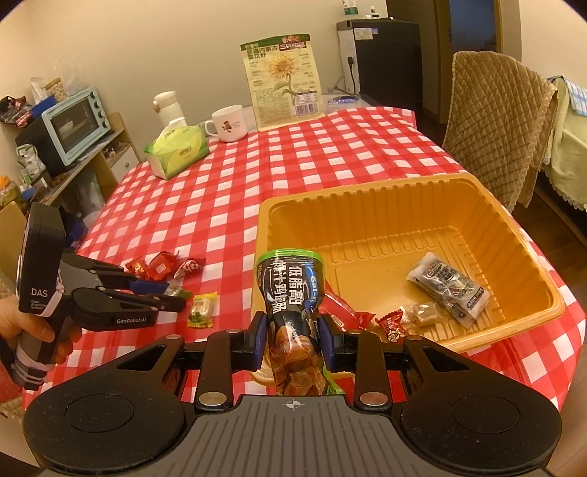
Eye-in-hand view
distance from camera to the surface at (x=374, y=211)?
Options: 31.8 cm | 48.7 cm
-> 31.8 cm
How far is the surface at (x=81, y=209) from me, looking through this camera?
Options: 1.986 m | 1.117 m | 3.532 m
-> 1.117 m
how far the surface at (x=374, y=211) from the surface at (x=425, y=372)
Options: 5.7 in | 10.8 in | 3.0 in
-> 10.8 in
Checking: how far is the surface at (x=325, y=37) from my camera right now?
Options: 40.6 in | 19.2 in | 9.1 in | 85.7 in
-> 40.6 in
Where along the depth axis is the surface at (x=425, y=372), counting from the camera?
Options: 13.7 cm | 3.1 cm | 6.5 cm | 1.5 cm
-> 6.5 cm
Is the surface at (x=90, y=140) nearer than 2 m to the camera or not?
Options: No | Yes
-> Yes
